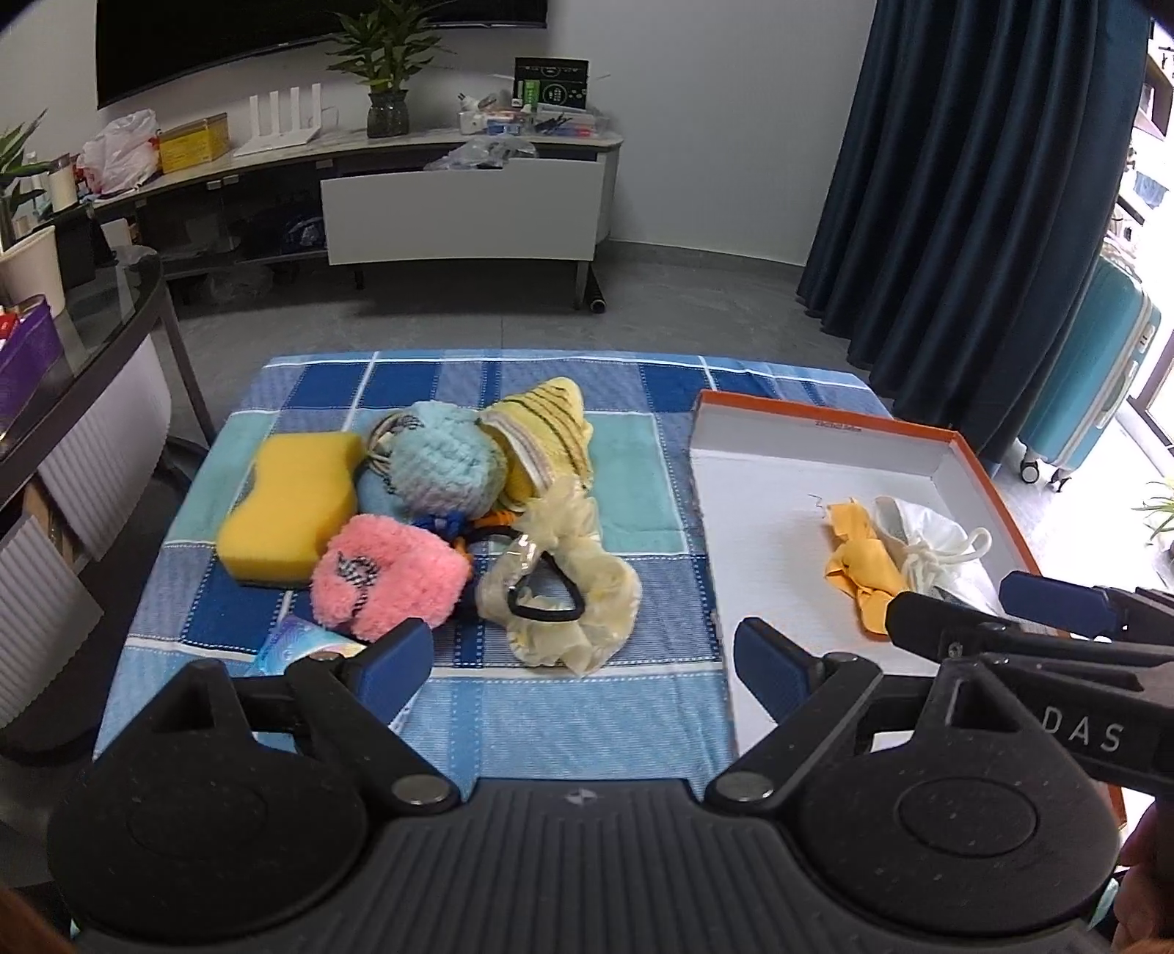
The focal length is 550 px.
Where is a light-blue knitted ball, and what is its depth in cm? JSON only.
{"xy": [446, 468], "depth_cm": 26.0}
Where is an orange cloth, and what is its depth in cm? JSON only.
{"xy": [862, 568], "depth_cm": 27.6}
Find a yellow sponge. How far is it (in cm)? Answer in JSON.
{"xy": [299, 501], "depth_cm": 26.2}
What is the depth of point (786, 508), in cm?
32.9
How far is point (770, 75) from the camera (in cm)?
106.9
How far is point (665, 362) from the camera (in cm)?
44.1
